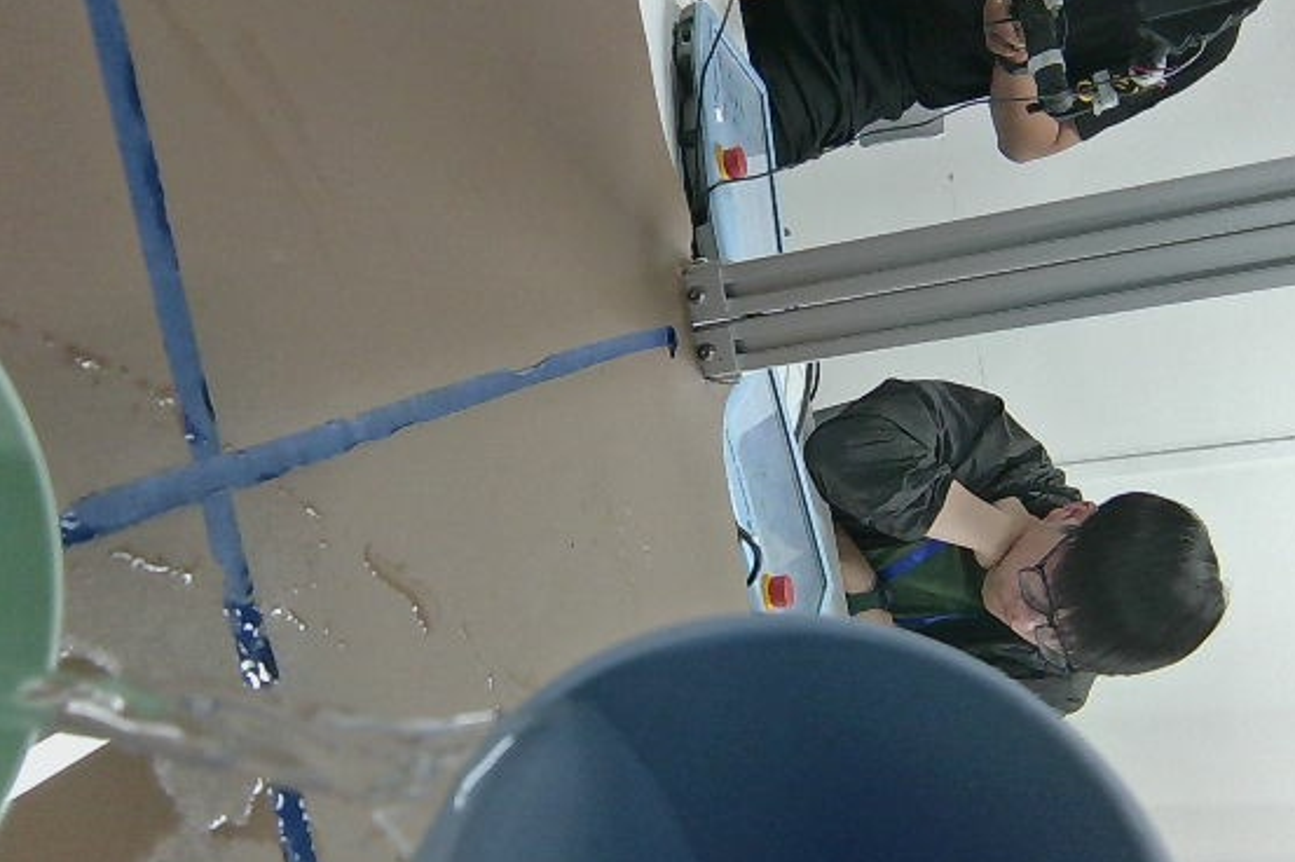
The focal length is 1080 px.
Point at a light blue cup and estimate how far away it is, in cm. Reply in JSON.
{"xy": [773, 790], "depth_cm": 18.3}
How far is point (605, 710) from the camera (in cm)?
18.1
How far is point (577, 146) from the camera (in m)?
0.511
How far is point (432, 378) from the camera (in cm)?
36.7
